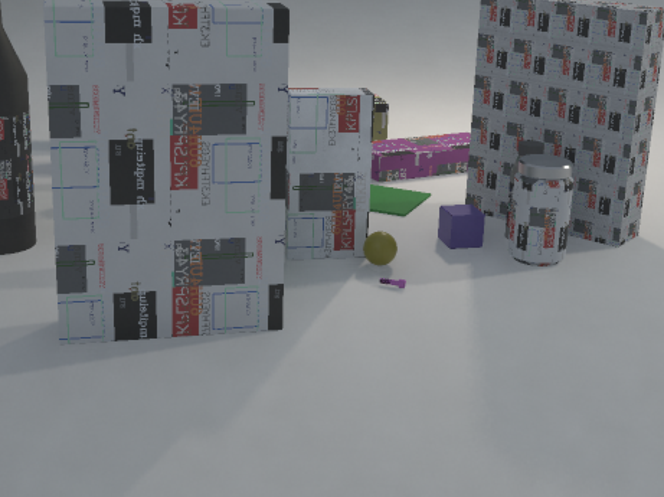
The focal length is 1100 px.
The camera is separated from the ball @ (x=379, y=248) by 117.5 centimeters.
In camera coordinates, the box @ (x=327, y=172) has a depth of 117.7 centimeters.
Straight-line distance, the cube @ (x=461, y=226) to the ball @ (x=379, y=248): 12.4 centimeters.
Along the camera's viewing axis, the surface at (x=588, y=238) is 130.2 centimeters out.
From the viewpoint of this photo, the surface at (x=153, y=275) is 97.8 centimeters away.
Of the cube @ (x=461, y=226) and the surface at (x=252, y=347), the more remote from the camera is the cube @ (x=461, y=226).
